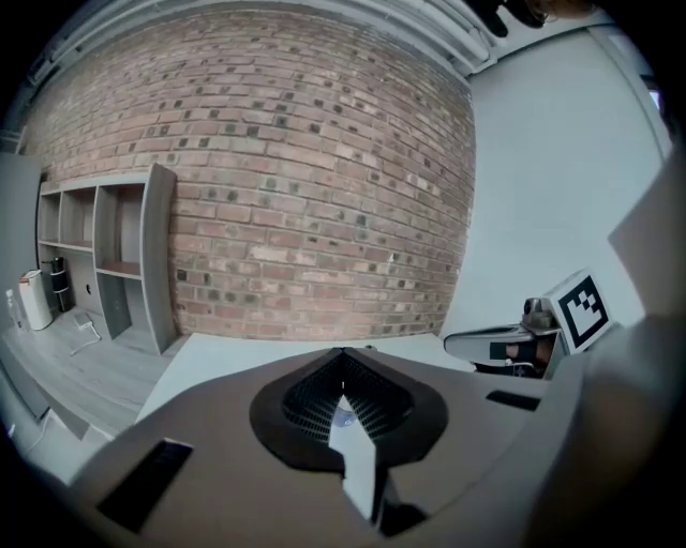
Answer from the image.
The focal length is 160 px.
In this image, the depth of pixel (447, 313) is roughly 35.1 in.
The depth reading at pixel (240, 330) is 20.8 in.
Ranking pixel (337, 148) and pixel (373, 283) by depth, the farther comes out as pixel (373, 283).
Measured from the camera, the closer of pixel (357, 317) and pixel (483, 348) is pixel (483, 348).
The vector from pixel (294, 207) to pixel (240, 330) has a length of 19.1 in.
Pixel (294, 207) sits 19.4 in from the camera.
